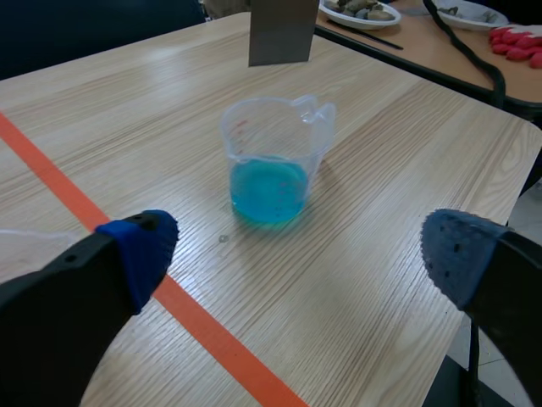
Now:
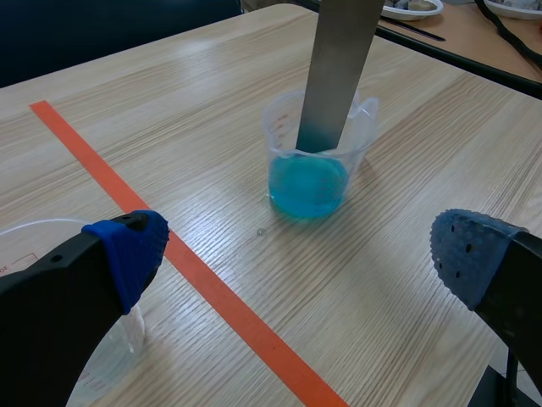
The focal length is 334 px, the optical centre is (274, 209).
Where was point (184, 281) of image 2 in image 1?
hidden
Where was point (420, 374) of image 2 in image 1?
[379, 372]
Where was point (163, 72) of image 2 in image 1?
[125, 79]
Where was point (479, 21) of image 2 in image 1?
[435, 32]
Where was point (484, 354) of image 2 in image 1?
[441, 348]
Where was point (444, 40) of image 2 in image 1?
[402, 49]
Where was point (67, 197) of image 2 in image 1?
[19, 208]
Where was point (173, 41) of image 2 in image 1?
[135, 47]
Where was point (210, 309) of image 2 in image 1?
[171, 318]
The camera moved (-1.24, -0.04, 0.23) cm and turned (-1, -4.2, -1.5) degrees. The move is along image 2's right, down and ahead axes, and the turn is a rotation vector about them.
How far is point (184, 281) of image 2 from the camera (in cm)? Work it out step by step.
Same point in image 1: hidden, so can't triangulate
Depth by eye ≈ 26.6 cm
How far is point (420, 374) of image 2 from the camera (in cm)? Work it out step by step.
Same point in image 1: (379, 372)
Lens distortion: small
With the camera's turn undone = (379, 372) rotated by (1, 4.2, 1.5) degrees = (401, 372)
Disparity in x = 401 - 420 = -19 px
Pixels from centre = 401 - 274 = 127 px
Depth = (focal length · move right - pixels from centre · move ahead) / disparity = (334 · (-1.24) - 127 · 0.23) / (-19) = (-414.16 - 29.21) / (-19) = -443.37 / (-19) = 23.3 cm
